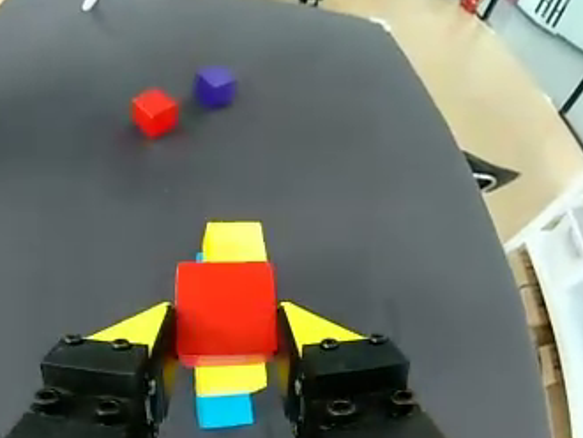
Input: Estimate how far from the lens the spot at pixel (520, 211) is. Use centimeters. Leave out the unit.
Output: 167.4
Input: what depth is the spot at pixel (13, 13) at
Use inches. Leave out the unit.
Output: 14.6
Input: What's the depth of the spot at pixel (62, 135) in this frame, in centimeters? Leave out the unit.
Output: 29.7
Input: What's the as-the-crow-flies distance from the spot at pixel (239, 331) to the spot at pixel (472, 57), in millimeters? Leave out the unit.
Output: 3131
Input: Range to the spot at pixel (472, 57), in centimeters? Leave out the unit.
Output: 254.0
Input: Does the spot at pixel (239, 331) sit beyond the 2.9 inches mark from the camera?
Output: Yes
